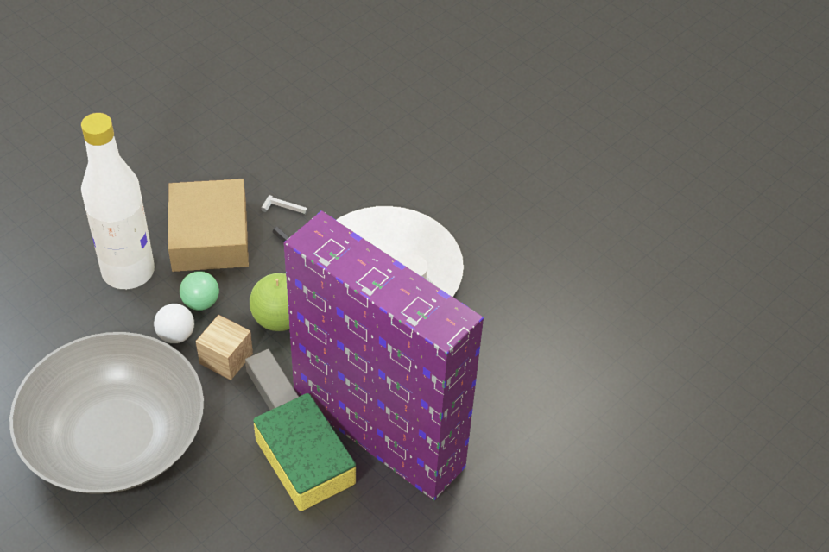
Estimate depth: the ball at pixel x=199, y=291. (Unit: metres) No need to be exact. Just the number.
1.4
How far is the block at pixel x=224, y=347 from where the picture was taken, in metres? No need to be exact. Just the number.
1.4
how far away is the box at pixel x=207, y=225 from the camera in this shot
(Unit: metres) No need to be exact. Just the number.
1.5
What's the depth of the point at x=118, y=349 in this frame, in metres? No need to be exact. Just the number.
1.4
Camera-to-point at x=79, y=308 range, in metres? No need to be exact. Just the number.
1.5
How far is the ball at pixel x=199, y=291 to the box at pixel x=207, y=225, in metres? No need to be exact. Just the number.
0.1
